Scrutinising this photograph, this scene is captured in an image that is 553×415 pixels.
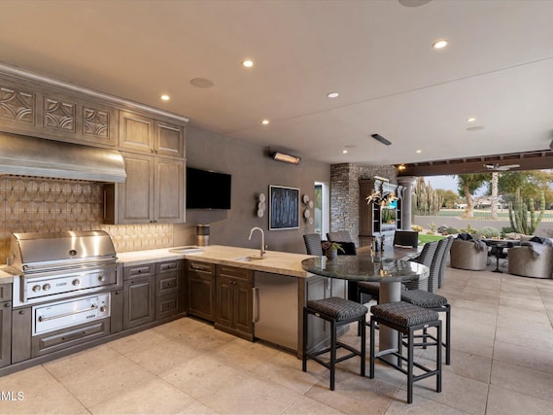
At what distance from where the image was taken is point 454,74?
3.14 m

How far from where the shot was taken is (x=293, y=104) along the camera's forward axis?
3.99m

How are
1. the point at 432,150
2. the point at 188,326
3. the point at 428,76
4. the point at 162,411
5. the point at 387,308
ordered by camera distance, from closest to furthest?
1. the point at 162,411
2. the point at 387,308
3. the point at 428,76
4. the point at 188,326
5. the point at 432,150

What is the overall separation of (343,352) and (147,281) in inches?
93.8

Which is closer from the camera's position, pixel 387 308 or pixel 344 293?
pixel 387 308

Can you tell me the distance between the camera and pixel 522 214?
484 inches

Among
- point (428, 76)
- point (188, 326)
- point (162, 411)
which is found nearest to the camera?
point (162, 411)

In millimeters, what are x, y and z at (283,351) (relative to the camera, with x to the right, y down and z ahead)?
(64, 1475, 3105)

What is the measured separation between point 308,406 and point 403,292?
62.0 inches

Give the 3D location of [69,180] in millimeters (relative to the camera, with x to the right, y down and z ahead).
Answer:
(-2430, -319, 3449)

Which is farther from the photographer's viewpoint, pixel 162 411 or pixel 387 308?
pixel 387 308

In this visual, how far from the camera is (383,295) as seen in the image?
2926mm

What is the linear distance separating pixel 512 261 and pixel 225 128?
7234mm

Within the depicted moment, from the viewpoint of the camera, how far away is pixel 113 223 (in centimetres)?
358

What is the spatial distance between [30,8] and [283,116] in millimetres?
3050

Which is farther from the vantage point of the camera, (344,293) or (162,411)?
(344,293)

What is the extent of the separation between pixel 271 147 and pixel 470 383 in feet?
16.7

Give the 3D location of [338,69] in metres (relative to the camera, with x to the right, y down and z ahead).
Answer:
(0.61, -1.36, 3.00)

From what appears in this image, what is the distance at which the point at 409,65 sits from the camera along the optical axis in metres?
2.93

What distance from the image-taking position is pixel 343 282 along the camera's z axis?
11.4 ft

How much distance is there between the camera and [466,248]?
778cm

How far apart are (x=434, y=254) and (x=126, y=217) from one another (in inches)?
183

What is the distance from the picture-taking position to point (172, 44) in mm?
2482
